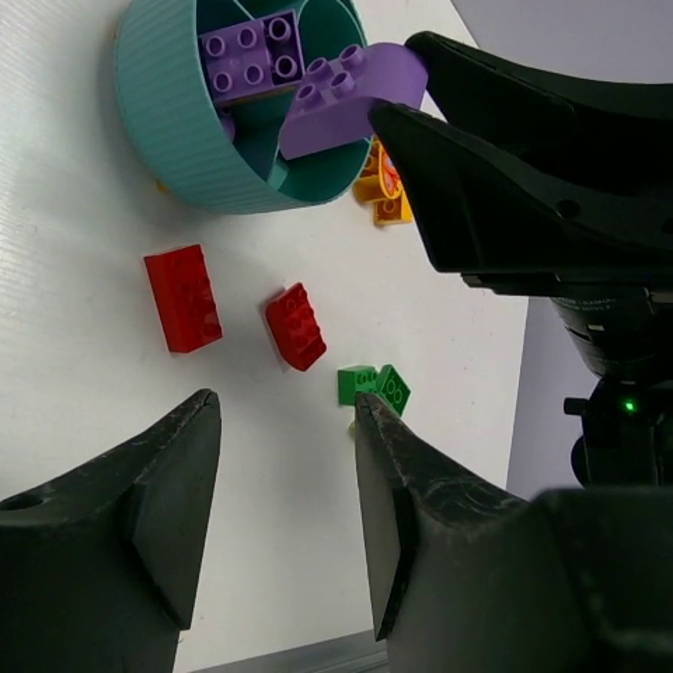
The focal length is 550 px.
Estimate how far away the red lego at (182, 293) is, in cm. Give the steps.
Physical span ~ 6.2 cm
Endpoints: (172, 252), (196, 348)
Apparent span = sqrt((196 - 172)**2 + (348 - 252)**2) = 99 px
Depth = focal length * physical span / apparent span = 550 * 6.2 / 99 = 34.4 cm
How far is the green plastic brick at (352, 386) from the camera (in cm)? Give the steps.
Physical span ~ 3.5 cm
Endpoints: (338, 386), (376, 386)
Apparent span = 376 - 338 = 38 px
Depth = focal length * physical span / apparent span = 550 * 3.5 / 38 = 50.7 cm
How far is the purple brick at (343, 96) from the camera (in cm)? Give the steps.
Physical span ~ 5.9 cm
Endpoints: (284, 122), (422, 64)
Apparent span = sqrt((422 - 284)**2 + (122 - 64)**2) = 150 px
Depth = focal length * physical span / apparent span = 550 * 5.9 / 150 = 21.6 cm
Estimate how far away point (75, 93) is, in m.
0.305
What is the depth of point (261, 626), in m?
0.431
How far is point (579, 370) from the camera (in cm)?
84.3
